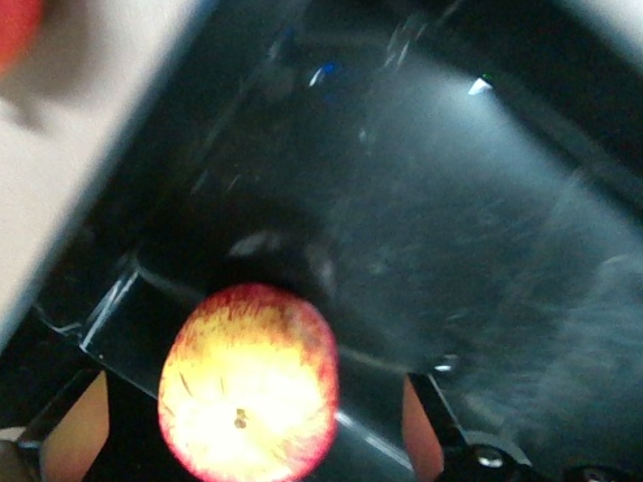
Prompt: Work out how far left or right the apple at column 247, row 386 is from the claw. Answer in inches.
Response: Estimate: 0.1 in to the left.

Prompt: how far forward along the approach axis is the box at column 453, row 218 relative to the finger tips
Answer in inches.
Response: Estimated 2.2 in.

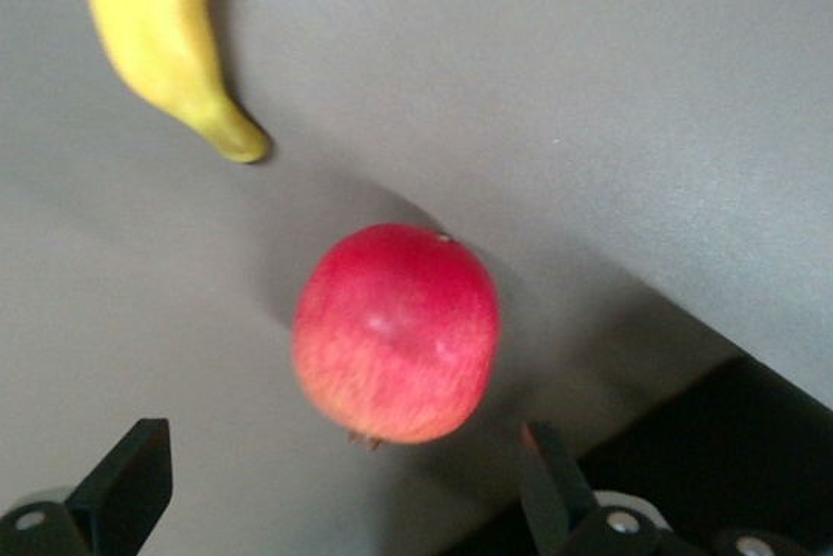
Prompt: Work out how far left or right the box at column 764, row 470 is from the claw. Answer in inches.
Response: Estimate: 5.4 in to the right.

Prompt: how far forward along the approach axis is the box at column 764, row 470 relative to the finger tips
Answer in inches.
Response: Estimated 1.3 in.

